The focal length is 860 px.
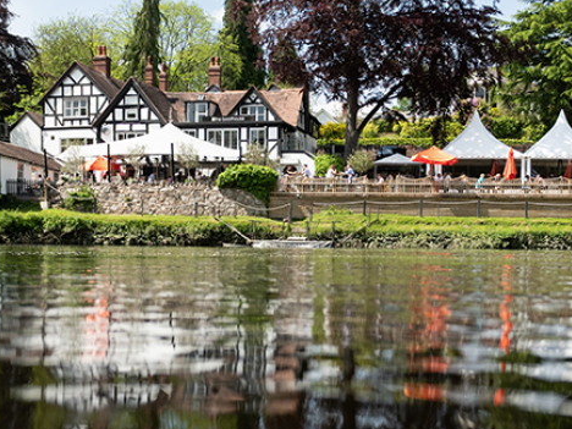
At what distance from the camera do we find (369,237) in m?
36.1

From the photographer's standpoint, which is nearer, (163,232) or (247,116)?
(163,232)

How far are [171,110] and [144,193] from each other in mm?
25462

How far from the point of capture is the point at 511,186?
4352 cm

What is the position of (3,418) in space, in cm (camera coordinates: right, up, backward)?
(-131, -94, -392)

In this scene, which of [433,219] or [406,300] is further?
[433,219]

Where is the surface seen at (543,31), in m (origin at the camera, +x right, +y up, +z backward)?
(18.11, 12.79, -62.26)

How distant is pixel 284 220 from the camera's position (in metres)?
41.5

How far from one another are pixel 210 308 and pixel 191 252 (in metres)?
19.8

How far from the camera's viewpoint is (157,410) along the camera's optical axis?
13.5 feet

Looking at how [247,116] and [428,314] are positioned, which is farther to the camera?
[247,116]

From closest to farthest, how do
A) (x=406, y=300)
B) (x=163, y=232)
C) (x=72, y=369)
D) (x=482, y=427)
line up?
(x=482, y=427) < (x=72, y=369) < (x=406, y=300) < (x=163, y=232)

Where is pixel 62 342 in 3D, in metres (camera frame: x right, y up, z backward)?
(-1.73, -1.00, -6.62)

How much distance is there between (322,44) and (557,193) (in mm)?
14178

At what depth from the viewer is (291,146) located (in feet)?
225

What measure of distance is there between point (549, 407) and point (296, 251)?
85.4ft

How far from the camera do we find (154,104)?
67.1 meters

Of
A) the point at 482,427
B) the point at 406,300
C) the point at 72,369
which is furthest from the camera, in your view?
the point at 406,300

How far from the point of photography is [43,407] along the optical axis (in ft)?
13.7

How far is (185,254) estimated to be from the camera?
27.0m

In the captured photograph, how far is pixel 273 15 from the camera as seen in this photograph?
1837 inches

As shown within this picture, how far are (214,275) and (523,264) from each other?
940cm

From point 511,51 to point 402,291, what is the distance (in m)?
39.7
